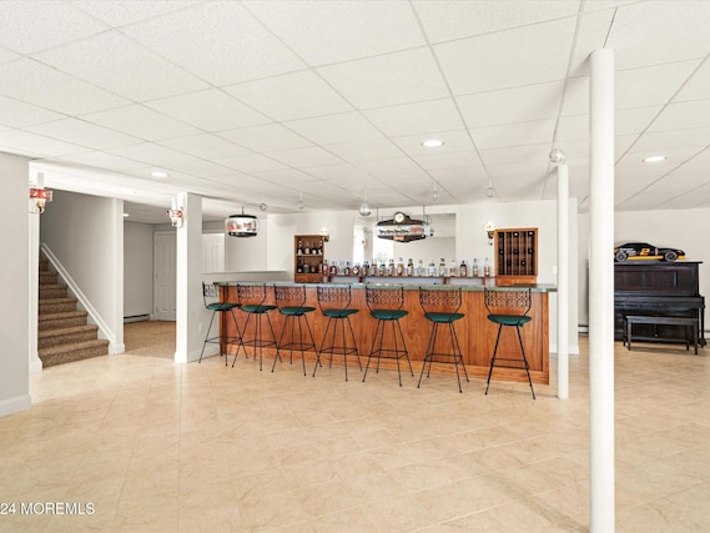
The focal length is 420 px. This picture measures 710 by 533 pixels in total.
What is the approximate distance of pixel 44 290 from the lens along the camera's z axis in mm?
7179

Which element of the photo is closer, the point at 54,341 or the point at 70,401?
the point at 70,401

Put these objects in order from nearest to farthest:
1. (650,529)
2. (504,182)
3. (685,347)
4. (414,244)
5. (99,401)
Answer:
(650,529), (99,401), (504,182), (685,347), (414,244)

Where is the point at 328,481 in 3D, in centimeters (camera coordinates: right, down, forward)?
(-17, 140, 272)

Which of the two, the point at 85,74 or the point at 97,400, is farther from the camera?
the point at 97,400

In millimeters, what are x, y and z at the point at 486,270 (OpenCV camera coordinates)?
(2382, 68, 7459)

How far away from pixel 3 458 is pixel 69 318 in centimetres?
442

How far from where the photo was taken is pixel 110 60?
2245 millimetres

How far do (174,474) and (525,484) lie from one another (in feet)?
7.61

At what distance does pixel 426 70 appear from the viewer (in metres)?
2.34

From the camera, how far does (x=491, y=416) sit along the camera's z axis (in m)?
3.83

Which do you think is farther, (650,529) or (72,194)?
(72,194)

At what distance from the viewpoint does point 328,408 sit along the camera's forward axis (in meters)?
4.11

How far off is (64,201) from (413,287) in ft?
21.7

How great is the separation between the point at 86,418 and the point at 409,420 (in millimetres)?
2991

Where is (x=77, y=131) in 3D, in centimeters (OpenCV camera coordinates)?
(-224, -109, 346)

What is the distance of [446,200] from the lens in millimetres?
7043

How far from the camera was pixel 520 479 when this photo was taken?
2.68m

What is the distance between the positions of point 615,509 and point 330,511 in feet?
5.43

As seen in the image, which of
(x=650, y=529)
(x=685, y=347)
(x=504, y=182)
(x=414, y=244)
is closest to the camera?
(x=650, y=529)

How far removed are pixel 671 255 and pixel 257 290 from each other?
7.32m

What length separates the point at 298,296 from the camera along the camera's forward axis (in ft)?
20.5

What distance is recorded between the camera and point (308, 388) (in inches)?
188
